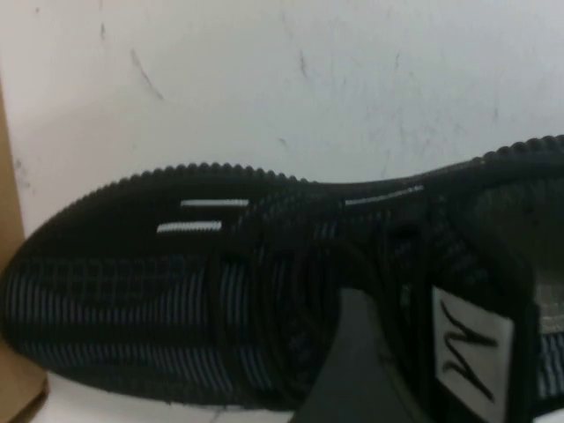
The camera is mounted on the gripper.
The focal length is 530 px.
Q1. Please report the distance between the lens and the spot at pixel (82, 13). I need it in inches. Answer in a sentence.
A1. The spot at pixel (82, 13) has a depth from the camera of 9.2 inches.

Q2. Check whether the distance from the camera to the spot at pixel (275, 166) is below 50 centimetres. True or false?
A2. True.

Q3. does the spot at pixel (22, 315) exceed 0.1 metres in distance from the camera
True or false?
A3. True.

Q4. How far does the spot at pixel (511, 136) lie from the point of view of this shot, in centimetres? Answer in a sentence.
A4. From the viewpoint of this photo, the spot at pixel (511, 136) is 22.7 centimetres away.

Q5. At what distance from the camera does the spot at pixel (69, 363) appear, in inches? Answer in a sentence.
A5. The camera is separated from the spot at pixel (69, 363) by 8.0 inches.

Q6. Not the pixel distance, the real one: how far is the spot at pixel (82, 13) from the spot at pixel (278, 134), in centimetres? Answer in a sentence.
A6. The distance of the spot at pixel (82, 13) from the spot at pixel (278, 134) is about 10.0 centimetres.

